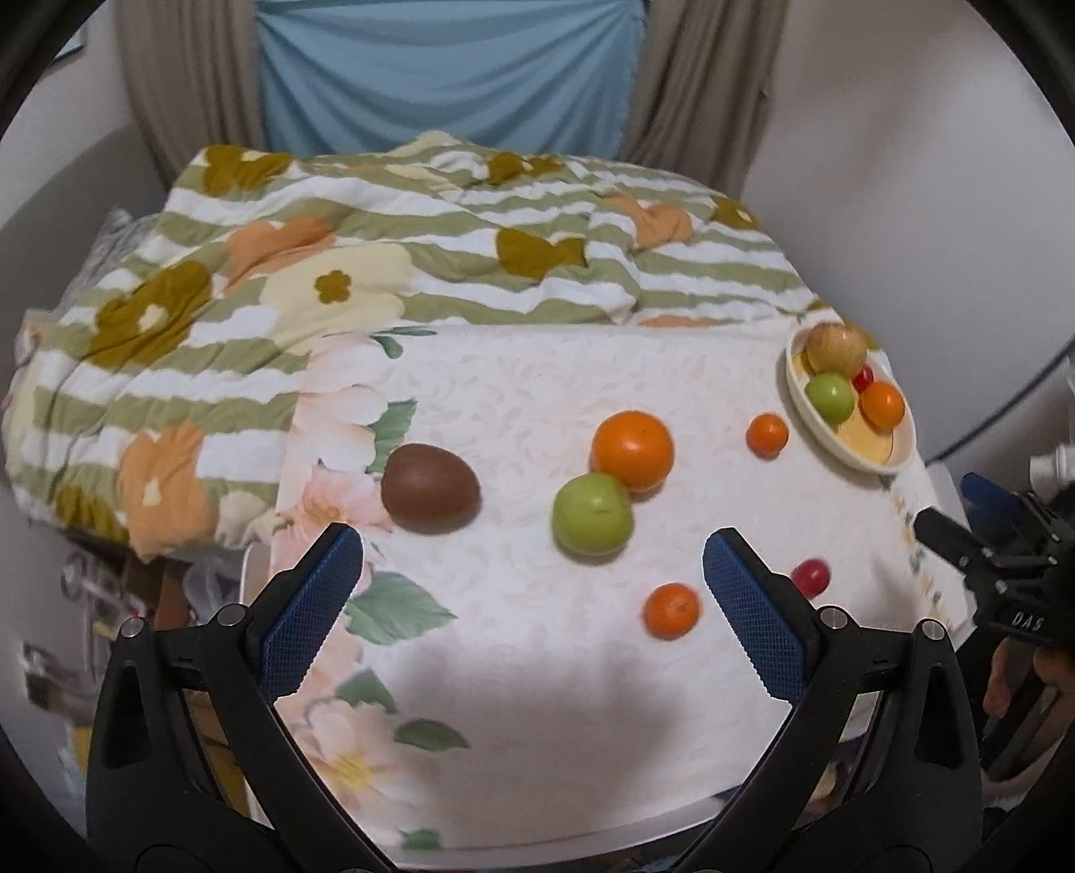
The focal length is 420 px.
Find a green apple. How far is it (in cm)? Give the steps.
Pixel: (592, 516)
Edges: (551, 517), (633, 517)
Size in the image = 633 - 551 = 82 px
True size ≈ 5.0 cm
Depth = focal length * true size / size in the image = 420 * 5.0 / 82 = 25.6 cm
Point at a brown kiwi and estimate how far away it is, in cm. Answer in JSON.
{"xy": [431, 489], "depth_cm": 24.2}
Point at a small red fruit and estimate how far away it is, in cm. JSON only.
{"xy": [810, 576], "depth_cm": 23.9}
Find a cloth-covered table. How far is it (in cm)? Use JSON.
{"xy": [538, 685], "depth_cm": 20.9}
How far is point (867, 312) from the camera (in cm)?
79.6
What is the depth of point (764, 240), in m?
0.93
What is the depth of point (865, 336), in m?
0.60
